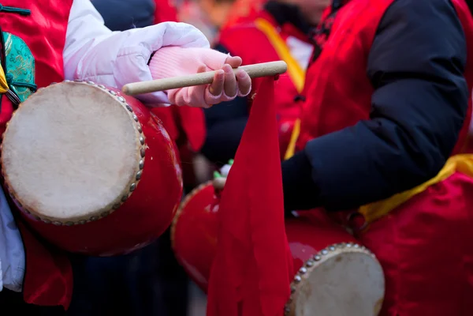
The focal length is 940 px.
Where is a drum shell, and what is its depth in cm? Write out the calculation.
Pixel: (206, 233)
Opposite edges: (171, 233), (355, 241)
Size in the image = √((355 - 171)² + (241 - 233)²) = 184 px
Physical size ≈ 33.9 cm
Distance = focal length · physical size / size in the image = 940 · 33.9 / 184 = 173.2 cm
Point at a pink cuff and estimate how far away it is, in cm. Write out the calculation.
Pixel: (184, 61)
Opposite edges: (149, 65), (228, 56)
Size in the image = √((228 - 149)² + (65 - 56)²) = 80 px
Physical size ≈ 12.4 cm
Distance = focal length · physical size / size in the image = 940 · 12.4 / 80 = 145.7 cm
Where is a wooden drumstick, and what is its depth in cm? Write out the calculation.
Pixel: (202, 78)
Opposite edges: (121, 89), (287, 65)
Size in the image = √((287 - 121)² + (89 - 65)²) = 168 px
Physical size ≈ 23.9 cm
Distance = focal length · physical size / size in the image = 940 · 23.9 / 168 = 133.7 cm
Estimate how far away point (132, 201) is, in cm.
138.1
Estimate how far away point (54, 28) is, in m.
1.548
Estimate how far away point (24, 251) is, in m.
1.440
